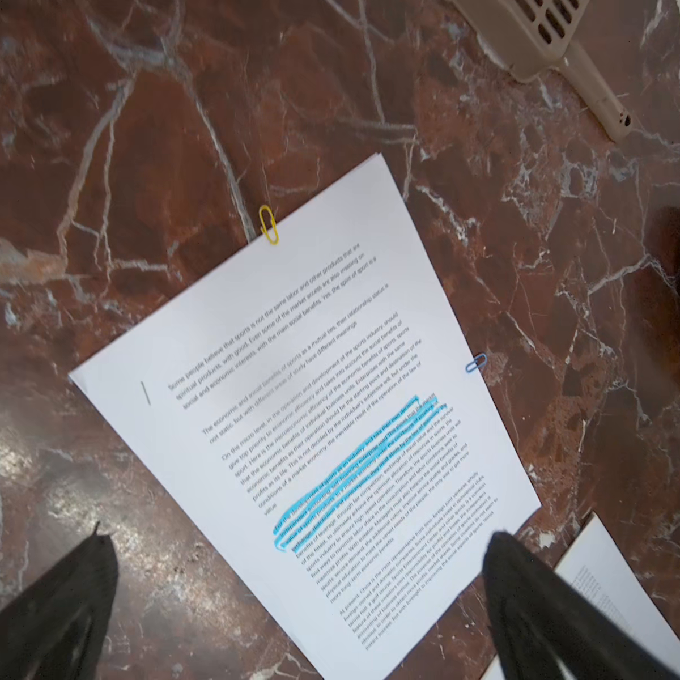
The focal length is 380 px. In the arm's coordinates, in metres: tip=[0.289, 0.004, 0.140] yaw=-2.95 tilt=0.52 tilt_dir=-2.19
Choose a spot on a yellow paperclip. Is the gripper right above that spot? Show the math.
Yellow paperclip: pixel (262, 206)
Spot straight below the gripper: (207, 405)
Error right in the image ≈ 0.034 m
Error up in the image ≈ 0.105 m
Image right, in the arm's axes = (cos(yaw), sin(yaw)) = (cos(-2.95), sin(-2.95)) = (-0.982, -0.190)
Image up, in the arm's axes = (-sin(yaw), cos(yaw)) = (0.190, -0.982)
Move = error right × image right + error up × image up = 0.034 × (-0.982, -0.190) + 0.105 × (0.190, -0.982) = (-0.013, -0.110) m
Target = tip + move = (0.289, 0.004) + (-0.013, -0.110) = (0.276, -0.106) m
Length of the move = √((-0.013)² + (-0.110)²) = 0.111 m
Lined up (within 0.02 m)? 0.111 ≥ 0.02, so no
